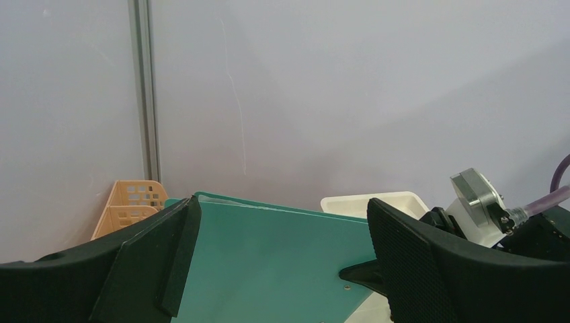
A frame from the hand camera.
depth from camera for the spot at pixel <402, 163>
a) 35 cm
b) 73 cm
c) 17 cm
Answer:
b)
Work out which of the spot at pixel <355, 285> and the spot at pixel <175, 280> is closer to the camera.
a) the spot at pixel <175, 280>
b) the spot at pixel <355, 285>
Answer:
a)
How far apart are the spot at pixel <240, 270> and the spot at pixel <4, 185> in real space, point to point?
a) 60 cm
b) 22 cm
c) 43 cm
d) 31 cm
Answer:
d)
I need to know: is the spot at pixel <4, 185> nearer the camera than the spot at pixel <288, 182> is?
a) Yes
b) No
Answer:
a)
What is the depth value of the spot at pixel <277, 93>?
a) 105 cm
b) 64 cm
c) 171 cm
Answer:
b)
How much distance lies between the spot at pixel <402, 163> and the spot at pixel <175, 280>, point to point?
a) 70 cm
b) 115 cm
Answer:
a)
